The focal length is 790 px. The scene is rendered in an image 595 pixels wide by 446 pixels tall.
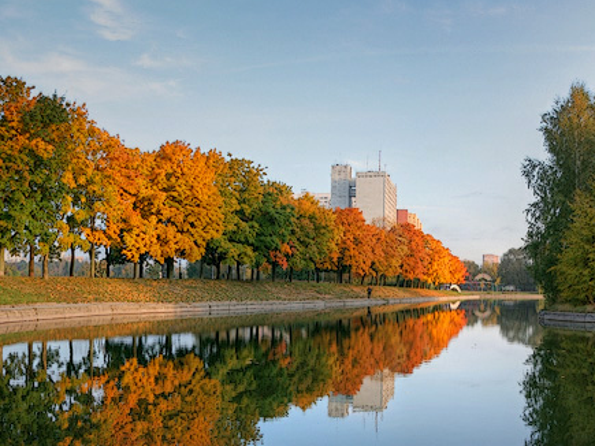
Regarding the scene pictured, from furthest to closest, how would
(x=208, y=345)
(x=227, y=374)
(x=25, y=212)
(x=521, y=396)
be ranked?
(x=25, y=212) → (x=208, y=345) → (x=227, y=374) → (x=521, y=396)

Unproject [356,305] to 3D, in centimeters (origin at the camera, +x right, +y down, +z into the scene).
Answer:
(511, 719, 6806)

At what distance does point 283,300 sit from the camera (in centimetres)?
5870

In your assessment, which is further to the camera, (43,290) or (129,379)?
(43,290)

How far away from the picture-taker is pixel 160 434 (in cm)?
1053

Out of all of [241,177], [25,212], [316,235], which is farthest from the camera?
[316,235]

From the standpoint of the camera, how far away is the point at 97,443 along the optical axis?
9.83 metres

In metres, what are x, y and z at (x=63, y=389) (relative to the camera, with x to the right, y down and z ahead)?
(-4.22, 3.02, 14.34)

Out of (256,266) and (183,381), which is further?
(256,266)

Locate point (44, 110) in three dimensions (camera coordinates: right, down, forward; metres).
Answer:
(-12.39, -5.49, 39.59)

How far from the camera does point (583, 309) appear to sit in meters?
39.7

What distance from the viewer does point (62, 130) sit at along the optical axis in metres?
40.2

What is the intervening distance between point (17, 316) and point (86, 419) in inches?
932

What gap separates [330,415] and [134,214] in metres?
36.1

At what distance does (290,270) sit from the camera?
72.0 meters

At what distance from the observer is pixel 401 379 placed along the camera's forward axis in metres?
16.6

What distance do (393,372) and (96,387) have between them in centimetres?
674

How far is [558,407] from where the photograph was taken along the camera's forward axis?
1275 cm

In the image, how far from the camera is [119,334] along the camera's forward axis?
2783 cm

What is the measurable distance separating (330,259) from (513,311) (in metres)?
22.7

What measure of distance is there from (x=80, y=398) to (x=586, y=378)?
10136 millimetres

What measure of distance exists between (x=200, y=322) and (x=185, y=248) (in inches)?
491
